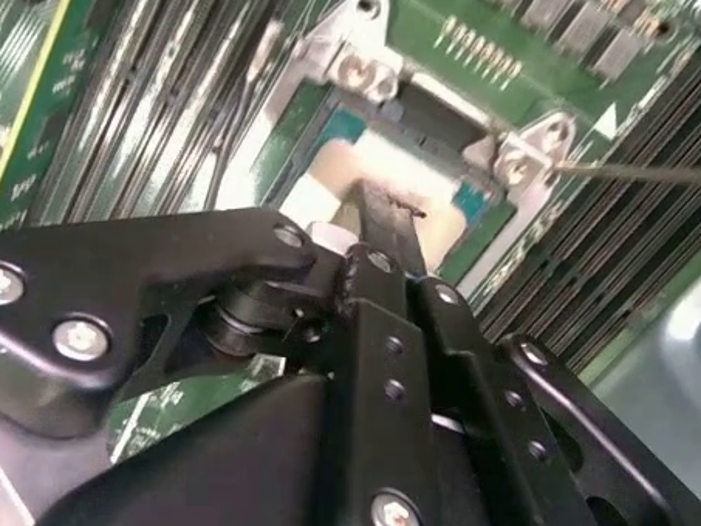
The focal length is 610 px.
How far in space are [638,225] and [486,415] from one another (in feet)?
0.338

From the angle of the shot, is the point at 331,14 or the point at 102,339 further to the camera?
the point at 331,14

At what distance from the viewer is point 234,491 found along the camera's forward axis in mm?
64

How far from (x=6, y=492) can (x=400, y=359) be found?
5.2 centimetres

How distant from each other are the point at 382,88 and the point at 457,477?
0.309ft

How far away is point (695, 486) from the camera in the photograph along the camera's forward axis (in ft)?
0.498

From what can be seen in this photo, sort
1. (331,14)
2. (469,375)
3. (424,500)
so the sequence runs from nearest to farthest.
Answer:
(424,500) → (469,375) → (331,14)

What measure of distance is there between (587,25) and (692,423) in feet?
0.343

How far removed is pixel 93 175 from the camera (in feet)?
0.507

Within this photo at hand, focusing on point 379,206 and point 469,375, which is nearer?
point 469,375

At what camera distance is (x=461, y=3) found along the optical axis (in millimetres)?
141

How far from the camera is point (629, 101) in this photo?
6.02 inches

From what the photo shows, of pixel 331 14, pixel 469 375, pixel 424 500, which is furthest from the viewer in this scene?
pixel 331 14

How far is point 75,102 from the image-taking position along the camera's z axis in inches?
5.64

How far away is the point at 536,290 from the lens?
0.176 metres

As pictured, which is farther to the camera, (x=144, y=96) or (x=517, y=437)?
(x=144, y=96)

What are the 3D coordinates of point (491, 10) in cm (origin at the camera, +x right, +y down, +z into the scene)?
(3.3, -5.9, 14.1)

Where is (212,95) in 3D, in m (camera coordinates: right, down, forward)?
(-0.033, -0.041, 0.147)

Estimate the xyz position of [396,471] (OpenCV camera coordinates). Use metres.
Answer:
(0.005, 0.023, 0.069)

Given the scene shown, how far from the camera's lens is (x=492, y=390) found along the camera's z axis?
9.5cm

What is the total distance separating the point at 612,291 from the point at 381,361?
0.376 feet

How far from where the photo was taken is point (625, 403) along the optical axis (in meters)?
0.182

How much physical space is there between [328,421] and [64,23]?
0.292 ft
